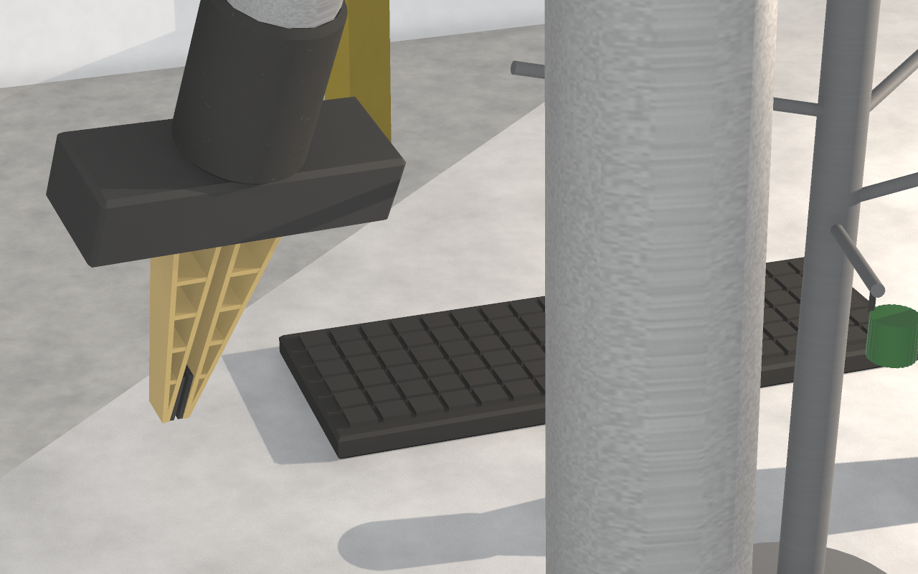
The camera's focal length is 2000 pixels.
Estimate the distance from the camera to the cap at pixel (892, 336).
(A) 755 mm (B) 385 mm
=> (A) 755 mm
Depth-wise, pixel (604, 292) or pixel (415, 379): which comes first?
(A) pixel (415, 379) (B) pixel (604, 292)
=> (B) pixel (604, 292)
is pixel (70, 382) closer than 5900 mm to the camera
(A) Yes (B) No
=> (A) Yes
